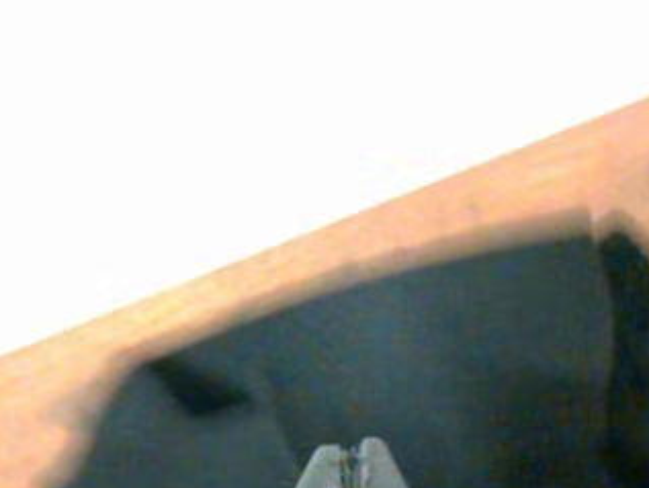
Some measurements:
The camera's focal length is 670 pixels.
How far from the camera would you say the point at column 379, row 58 is?

about 406 mm

is the point at column 205, row 64 closer than 170 mm to the camera
Reply YES or NO.

NO

Tell me the distance from the camera to the point at column 555, row 124.

about 454 mm

What's the depth of the point at column 604, row 111 in this frame?

about 445 mm

If I'm looking through this camera, how far away is the point at column 461, row 132?

about 451 mm

The point at column 271, row 294 — depth?

about 422 mm

Estimate the real-world distance between the point at column 555, row 124 and the point at column 205, row 64.

about 239 mm

Camera distance of the point at column 156, row 136?

about 404 mm

